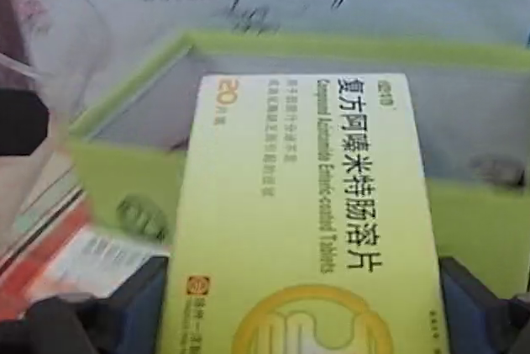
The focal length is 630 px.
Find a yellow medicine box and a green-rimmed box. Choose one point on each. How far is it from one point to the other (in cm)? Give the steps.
Yellow medicine box: pixel (304, 325), depth ~ 12.1 cm
Green-rimmed box: pixel (481, 101), depth ~ 41.5 cm
Offset in the image plane ~ 13.4 cm
Depth offset = 41.5 - 12.1 = 29.4 cm
Distance = sqrt(offset in the image plane**2 + depth offset**2) = sqrt(13.4**2 + 29.4**2) = 32.3 cm
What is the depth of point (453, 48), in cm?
40.8
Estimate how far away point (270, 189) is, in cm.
14.6
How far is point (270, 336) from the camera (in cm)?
11.9
